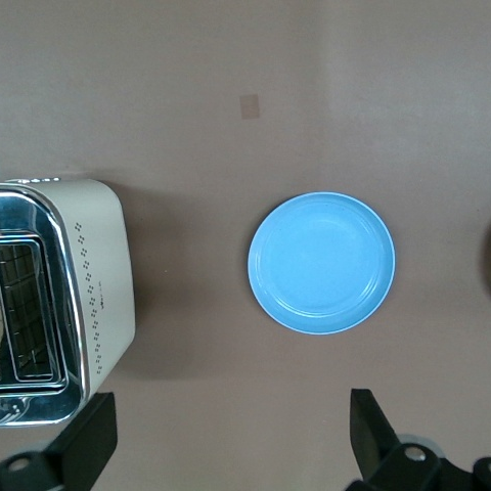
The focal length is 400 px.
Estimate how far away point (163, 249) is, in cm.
55.0
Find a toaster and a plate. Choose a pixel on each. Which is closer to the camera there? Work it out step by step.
Toaster: pixel (47, 240), depth ~ 36.5 cm
Plate: pixel (322, 250), depth ~ 54.7 cm
Depths: 36.5 < 54.7
Answer: toaster
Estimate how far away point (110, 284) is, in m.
0.462
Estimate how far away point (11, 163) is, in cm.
52.3
